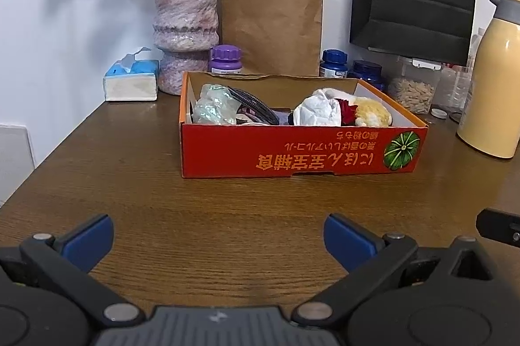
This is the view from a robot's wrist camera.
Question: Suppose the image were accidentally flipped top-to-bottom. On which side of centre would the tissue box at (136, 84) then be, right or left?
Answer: left

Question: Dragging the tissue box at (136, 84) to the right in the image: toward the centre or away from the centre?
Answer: toward the centre

